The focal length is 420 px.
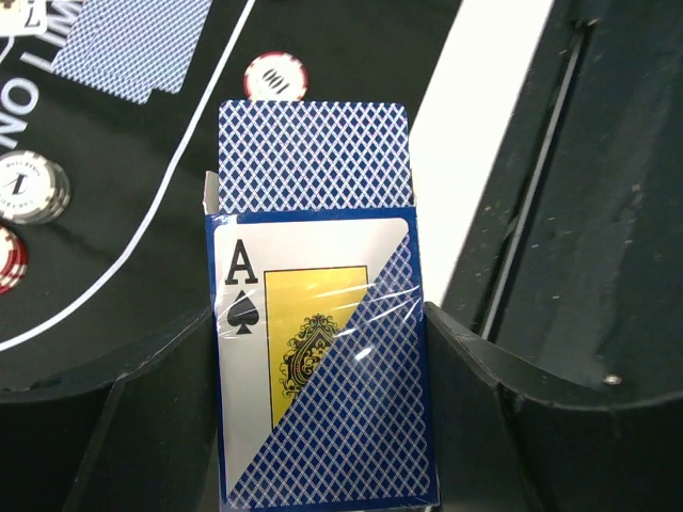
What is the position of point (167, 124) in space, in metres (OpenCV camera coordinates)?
(-0.108, -0.086, 0.262)

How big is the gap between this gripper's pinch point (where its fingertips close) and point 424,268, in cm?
12.8

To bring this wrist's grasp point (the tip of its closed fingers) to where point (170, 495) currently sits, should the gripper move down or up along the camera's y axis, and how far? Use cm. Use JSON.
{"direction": "down", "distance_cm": 2.3}

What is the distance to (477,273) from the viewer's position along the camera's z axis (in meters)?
0.268

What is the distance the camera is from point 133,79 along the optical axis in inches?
10.39

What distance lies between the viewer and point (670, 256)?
0.274 meters

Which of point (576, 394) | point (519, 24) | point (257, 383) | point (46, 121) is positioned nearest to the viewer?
point (576, 394)

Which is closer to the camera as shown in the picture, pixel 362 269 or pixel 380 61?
pixel 362 269

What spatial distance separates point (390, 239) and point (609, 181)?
0.747 ft

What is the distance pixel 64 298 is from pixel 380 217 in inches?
8.48

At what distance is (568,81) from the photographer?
0.287 meters

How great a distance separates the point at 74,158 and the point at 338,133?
20.5 cm

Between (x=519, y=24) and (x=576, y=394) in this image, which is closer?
(x=576, y=394)

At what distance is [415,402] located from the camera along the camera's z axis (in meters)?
0.074

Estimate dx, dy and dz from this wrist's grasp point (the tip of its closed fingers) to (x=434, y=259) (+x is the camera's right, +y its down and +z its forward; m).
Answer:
(0.065, -0.018, 0.115)

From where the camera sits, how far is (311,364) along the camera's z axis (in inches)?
4.73

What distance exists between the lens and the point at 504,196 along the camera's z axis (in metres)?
0.274

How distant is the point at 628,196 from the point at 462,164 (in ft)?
0.374

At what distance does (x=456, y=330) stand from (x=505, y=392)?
4.1 cm

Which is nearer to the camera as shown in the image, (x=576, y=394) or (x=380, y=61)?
(x=576, y=394)

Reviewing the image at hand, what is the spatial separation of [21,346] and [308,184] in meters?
0.223

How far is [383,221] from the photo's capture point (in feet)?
0.422

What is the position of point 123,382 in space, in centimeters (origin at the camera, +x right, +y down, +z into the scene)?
(-3.6, 2.0, 7.0)

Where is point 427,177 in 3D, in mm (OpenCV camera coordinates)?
(57, -54, 270)

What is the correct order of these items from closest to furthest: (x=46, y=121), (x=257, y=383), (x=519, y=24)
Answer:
1. (x=257, y=383)
2. (x=46, y=121)
3. (x=519, y=24)

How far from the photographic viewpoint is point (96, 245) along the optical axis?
0.826 ft

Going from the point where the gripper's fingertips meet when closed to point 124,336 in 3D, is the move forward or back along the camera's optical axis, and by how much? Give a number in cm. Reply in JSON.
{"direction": "forward", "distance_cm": 9.8}
